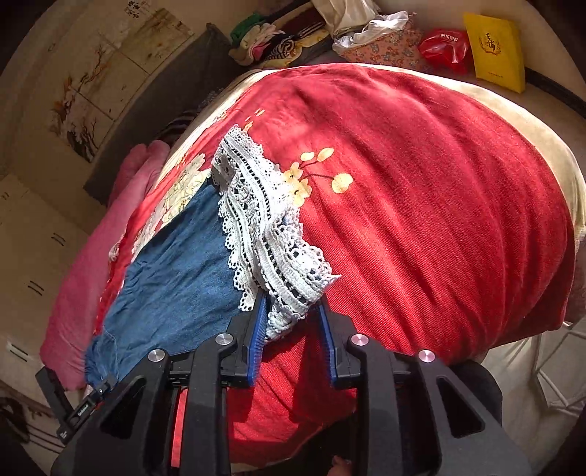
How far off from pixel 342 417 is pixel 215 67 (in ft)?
7.261

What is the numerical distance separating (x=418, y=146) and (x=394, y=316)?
10.5 cm

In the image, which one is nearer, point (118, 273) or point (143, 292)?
point (143, 292)

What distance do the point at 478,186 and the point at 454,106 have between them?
0.074 meters

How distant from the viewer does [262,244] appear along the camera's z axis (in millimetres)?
134

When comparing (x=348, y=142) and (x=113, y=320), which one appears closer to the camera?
(x=348, y=142)

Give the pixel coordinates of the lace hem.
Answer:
(264, 227)

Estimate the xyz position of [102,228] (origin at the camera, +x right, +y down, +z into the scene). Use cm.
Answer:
(-80.8, -5.4, 71.2)

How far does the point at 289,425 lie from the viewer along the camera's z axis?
105 millimetres

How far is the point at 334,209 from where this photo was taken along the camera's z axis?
0.141 meters

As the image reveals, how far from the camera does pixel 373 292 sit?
111 mm

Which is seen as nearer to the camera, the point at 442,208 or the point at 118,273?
the point at 442,208

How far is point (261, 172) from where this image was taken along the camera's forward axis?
177 millimetres

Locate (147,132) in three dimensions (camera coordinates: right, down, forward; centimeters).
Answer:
(-132.9, -100.5, 159.0)

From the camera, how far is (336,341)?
7.8 cm

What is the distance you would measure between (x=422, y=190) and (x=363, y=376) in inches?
4.02

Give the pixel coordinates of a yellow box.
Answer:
[494,51]

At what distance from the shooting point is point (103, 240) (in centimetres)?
68.7

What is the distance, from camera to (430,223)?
0.338 feet
